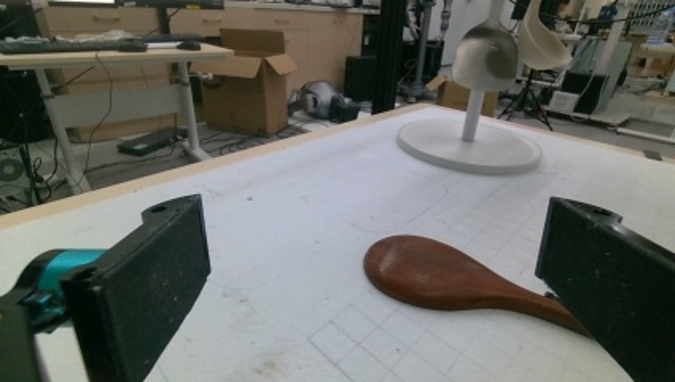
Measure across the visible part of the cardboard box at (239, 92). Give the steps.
True size ≈ 68.5 cm
Endpoints: (234, 131), (249, 31)
Size in pixels = √((249 − 234)² + (131 − 31)²) = 101 px
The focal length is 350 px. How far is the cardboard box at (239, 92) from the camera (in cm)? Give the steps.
Distance = focal length × true size / size in pixels = 350 × 68.5 / 101 = 237.4 cm
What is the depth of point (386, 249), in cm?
27.3
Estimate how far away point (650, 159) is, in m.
0.520
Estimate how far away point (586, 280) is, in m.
0.077
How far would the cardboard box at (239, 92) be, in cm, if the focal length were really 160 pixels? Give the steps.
Distance = focal length × true size / size in pixels = 160 × 68.5 / 101 = 108.5 cm
